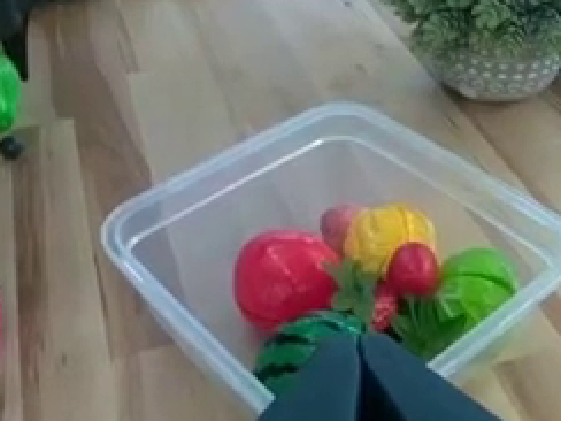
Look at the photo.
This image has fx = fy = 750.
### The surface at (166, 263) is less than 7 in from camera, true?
nope

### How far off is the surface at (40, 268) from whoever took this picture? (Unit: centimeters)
I'd estimate 42.9 cm.

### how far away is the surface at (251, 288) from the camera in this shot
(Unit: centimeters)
That's 36.3 cm.

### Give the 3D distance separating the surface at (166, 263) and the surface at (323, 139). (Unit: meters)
Looks like 0.113 m.

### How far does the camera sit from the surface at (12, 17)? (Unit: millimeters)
442 mm.

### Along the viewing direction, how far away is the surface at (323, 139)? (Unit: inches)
I'd say 16.6 in.

